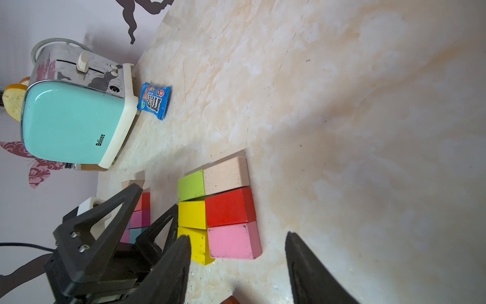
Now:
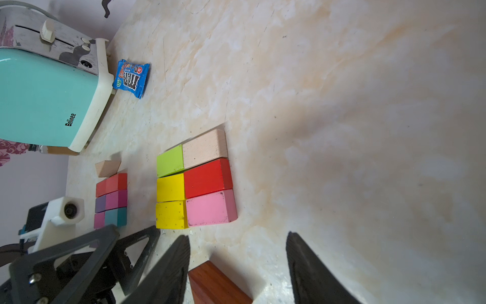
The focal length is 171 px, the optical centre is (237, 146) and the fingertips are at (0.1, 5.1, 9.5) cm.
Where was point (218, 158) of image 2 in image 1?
[240, 188]
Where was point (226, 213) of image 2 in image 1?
[250, 249]
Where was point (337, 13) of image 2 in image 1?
[368, 35]
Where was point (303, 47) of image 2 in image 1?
[330, 72]
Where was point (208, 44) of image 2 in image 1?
[227, 67]
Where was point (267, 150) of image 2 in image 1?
[293, 181]
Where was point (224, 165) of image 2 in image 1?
[246, 195]
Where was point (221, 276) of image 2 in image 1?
out of view
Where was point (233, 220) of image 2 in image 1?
[258, 256]
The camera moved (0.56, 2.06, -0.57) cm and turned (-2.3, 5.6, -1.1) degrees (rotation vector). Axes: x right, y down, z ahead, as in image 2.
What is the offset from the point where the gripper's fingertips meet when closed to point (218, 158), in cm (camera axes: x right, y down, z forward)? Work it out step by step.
Same point in image 1: (240, 188)
Lens distortion: small, but non-square pixels can throw off triangulation
Depth ≈ 18.6 cm
Right of the camera = (x - centre x) · depth / focal length = (218 - 237) · 18.6 / 171 = -2.1 cm
Down from the camera = (y - centre y) · depth / focal length = (158 - 146) · 18.6 / 171 = 1.3 cm
From the fingertips = (right, down, depth) - fingertips = (-2.1, 1.3, 18.6) - (0.1, 5.1, 9.5) = (-2.2, -3.8, 9.1) cm
Would closing now pinch that exact spot? no
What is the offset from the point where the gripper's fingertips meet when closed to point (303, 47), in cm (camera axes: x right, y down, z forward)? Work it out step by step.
Same point in image 1: (330, 72)
Lens distortion: small, but non-square pixels can throw off triangulation
Depth ≈ 15.6 cm
Right of the camera ≈ 6.1 cm
Down from the camera ≈ -8.4 cm
From the fingertips = (right, down, depth) - fingertips = (6.1, -8.4, 15.6) - (0.1, 5.1, 9.5) = (6.0, -13.5, 6.1) cm
Would closing now pinch that exact spot? no
